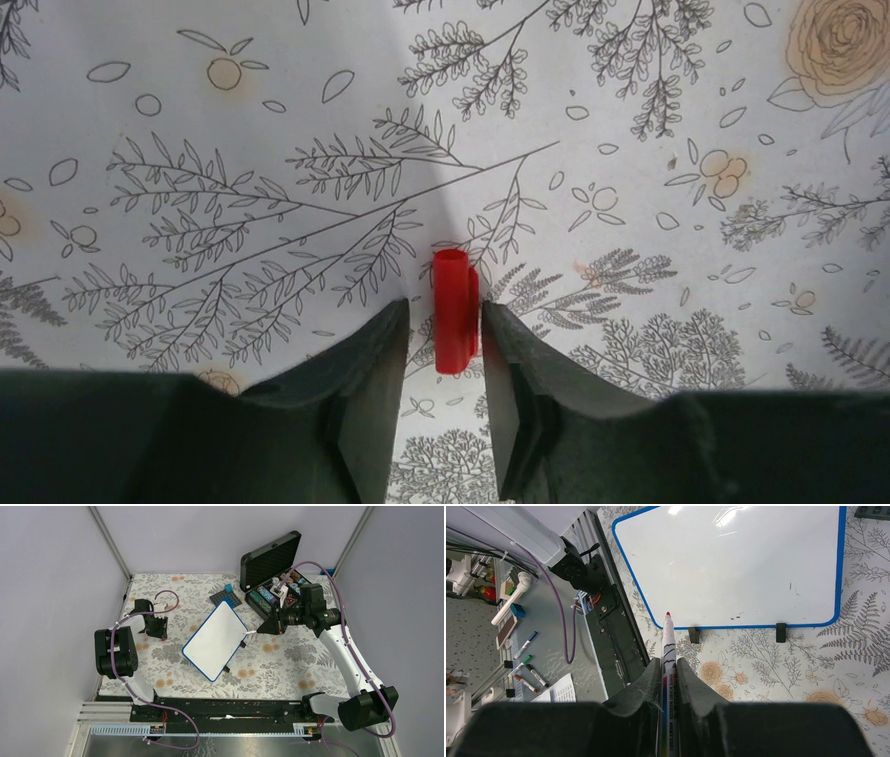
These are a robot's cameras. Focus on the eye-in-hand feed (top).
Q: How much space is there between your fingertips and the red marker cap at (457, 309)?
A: About 7 millimetres straight-line.
